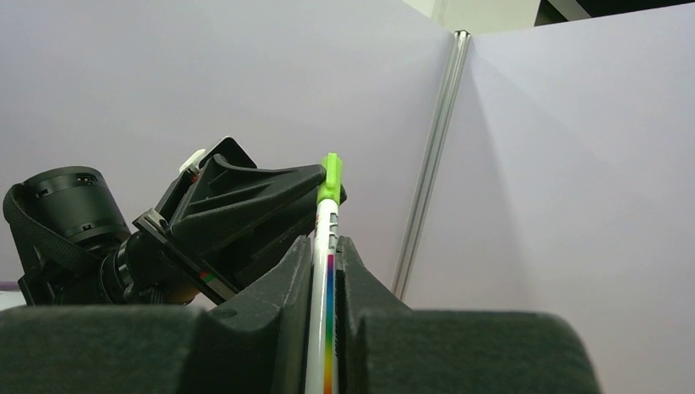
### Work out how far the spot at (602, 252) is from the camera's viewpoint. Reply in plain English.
Close to 0.629 m.

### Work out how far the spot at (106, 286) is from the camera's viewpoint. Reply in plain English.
Close to 0.224 m.

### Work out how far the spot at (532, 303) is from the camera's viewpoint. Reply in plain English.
Close to 0.721 m.

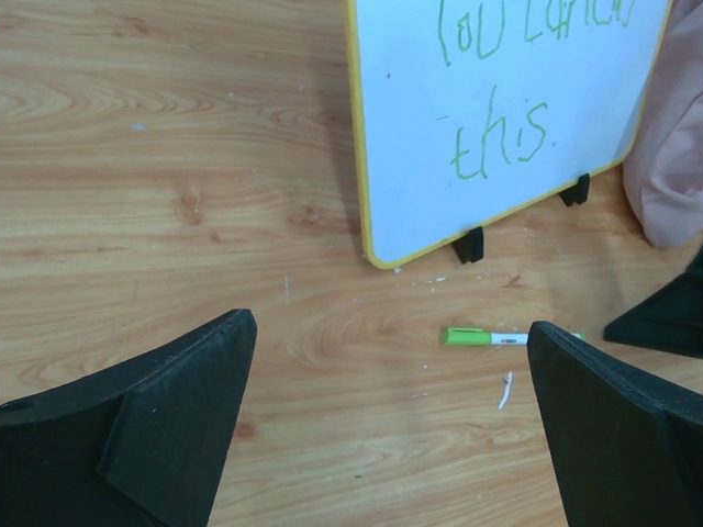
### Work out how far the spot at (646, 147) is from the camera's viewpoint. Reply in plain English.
Close to 0.458 m.

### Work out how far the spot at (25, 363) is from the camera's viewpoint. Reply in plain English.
Close to 0.303 m.

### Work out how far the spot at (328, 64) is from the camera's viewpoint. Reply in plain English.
Close to 0.467 m.

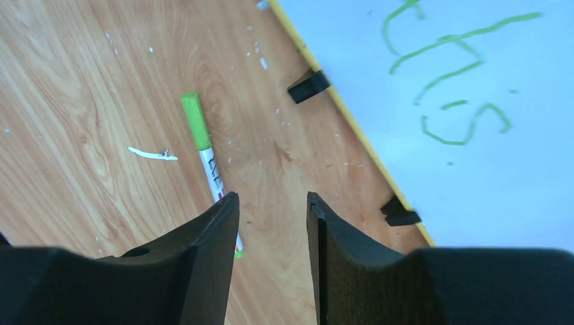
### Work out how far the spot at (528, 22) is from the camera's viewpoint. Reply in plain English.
Close to 0.140 m.

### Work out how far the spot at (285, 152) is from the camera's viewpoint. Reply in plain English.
Close to 0.245 m.

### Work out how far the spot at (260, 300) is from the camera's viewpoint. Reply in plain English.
Close to 0.278 m.

